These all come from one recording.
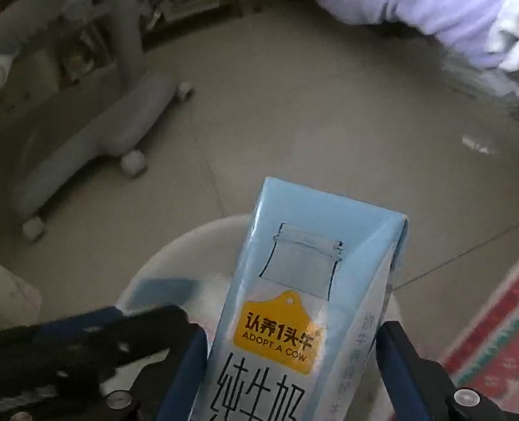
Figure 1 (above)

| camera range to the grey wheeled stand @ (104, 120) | 81 centimetres |
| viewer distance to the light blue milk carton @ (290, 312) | 10 centimetres |
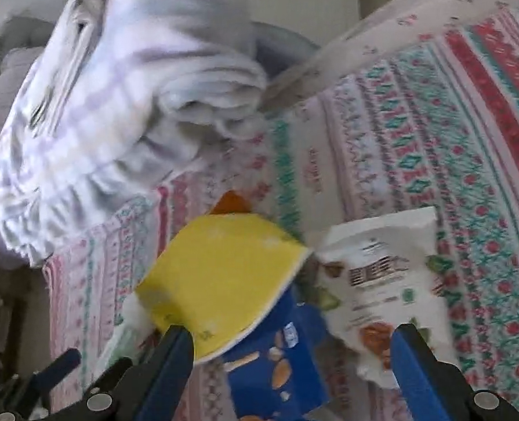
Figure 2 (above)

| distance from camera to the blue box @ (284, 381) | 18 centimetres |
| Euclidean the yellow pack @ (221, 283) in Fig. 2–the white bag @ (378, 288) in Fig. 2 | 9 centimetres |
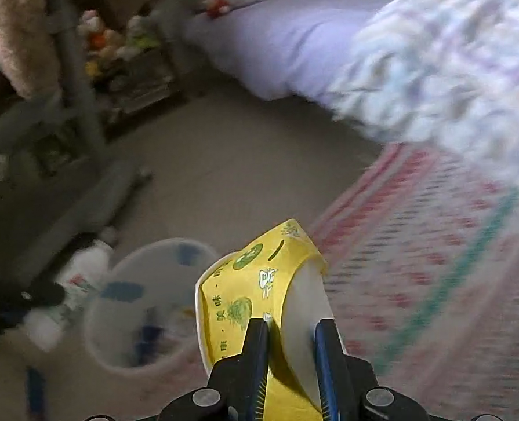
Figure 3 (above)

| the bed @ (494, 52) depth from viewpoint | 32 centimetres |
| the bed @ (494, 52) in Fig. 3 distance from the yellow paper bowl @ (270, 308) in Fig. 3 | 40 centimetres |
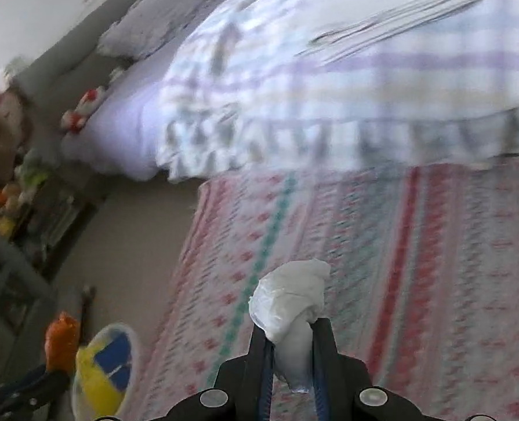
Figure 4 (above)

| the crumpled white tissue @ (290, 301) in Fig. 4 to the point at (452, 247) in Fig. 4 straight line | 23 centimetres |
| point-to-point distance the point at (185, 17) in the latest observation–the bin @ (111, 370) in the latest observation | 166 centimetres |
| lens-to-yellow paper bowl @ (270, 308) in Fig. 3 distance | 13 centimetres |
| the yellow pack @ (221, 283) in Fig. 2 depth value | 20 centimetres |
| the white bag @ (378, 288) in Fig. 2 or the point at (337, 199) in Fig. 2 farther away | the point at (337, 199) in Fig. 2 |
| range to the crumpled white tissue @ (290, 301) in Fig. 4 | 12 centimetres |
